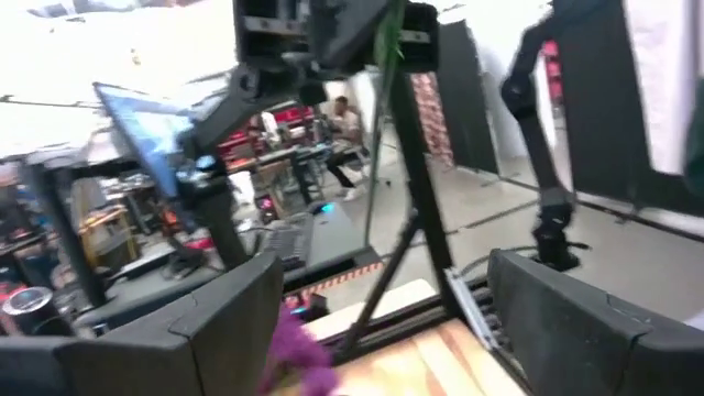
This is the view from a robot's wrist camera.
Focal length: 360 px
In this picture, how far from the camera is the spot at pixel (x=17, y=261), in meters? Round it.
around 3.31 meters
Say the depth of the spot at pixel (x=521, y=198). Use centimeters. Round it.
around 321 centimeters
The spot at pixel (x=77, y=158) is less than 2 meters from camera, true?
yes
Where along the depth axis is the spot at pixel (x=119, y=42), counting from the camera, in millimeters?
around 3633 millimeters
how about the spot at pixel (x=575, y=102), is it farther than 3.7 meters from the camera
no
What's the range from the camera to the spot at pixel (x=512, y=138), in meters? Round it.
around 4.08 meters
